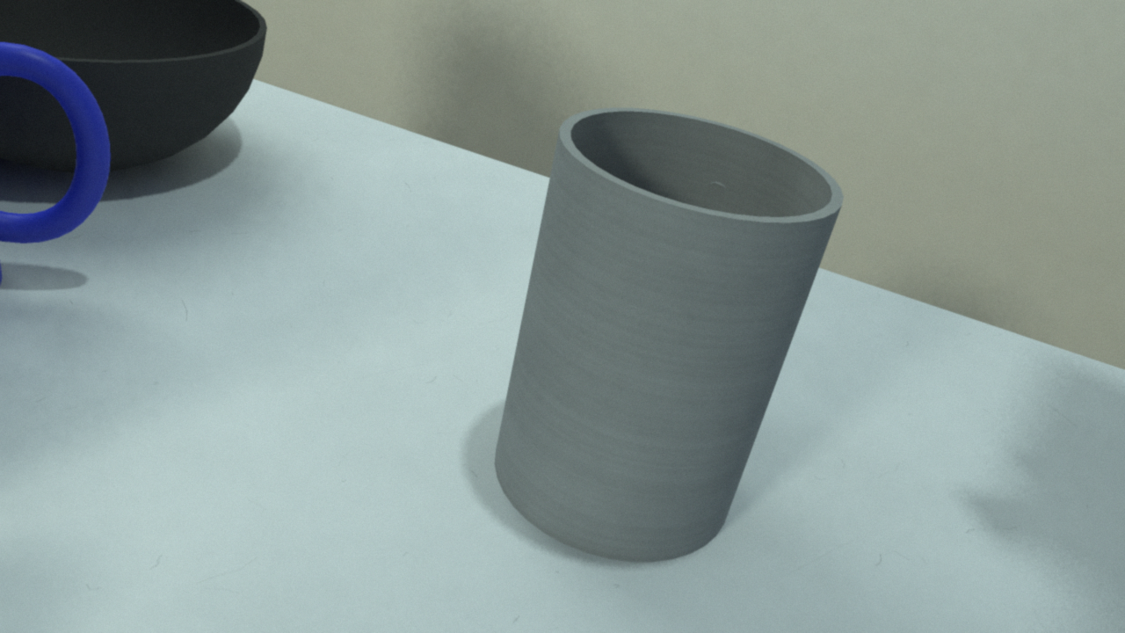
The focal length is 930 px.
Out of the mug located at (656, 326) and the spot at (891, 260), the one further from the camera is the spot at (891, 260).
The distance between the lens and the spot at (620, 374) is 236 millimetres.
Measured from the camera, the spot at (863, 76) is 660 millimetres away.
